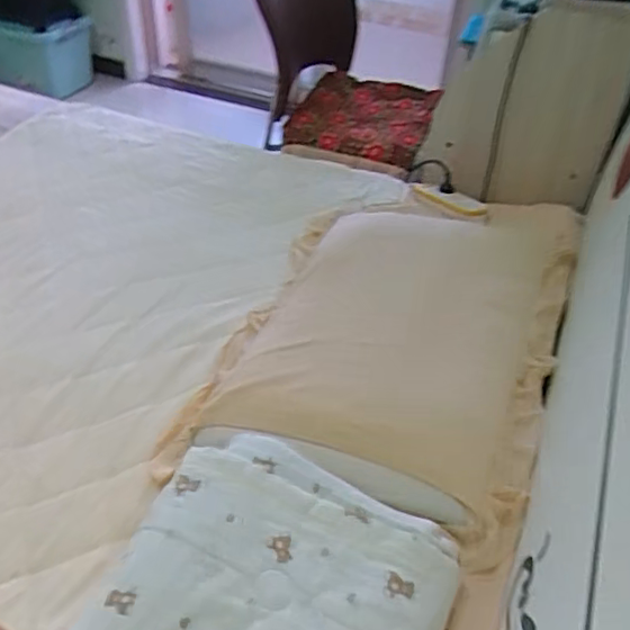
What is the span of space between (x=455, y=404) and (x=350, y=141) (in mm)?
997

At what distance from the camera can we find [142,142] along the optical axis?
64.89 inches

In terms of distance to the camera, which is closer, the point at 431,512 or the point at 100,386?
the point at 431,512

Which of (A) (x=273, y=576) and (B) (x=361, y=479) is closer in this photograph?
(A) (x=273, y=576)

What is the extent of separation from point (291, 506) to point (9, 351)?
605 millimetres

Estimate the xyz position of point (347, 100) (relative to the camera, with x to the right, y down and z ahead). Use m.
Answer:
(0.094, -0.627, 1.920)

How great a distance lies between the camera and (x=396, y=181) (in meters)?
1.554

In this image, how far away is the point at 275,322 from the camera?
1.112 meters

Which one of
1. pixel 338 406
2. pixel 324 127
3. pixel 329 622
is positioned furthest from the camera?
pixel 324 127

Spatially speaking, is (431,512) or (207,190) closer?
(431,512)

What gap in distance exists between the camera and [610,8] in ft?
4.317

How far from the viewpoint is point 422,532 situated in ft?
2.530

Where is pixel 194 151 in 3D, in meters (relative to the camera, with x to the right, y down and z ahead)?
(-0.301, -0.408, 1.633)

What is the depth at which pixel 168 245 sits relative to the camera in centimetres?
135.9

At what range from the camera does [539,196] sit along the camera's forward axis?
5.183 ft

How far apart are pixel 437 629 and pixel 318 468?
232 mm

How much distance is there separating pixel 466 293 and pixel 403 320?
15.6 centimetres

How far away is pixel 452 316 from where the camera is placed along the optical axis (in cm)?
108.3

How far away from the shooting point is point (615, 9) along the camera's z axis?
131.0 centimetres

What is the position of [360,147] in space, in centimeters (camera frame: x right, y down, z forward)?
(12.5, -45.7, 179.5)

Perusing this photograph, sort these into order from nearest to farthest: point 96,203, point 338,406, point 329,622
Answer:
1. point 329,622
2. point 338,406
3. point 96,203

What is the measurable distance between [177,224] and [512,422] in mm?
827

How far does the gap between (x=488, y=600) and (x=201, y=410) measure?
0.478 m
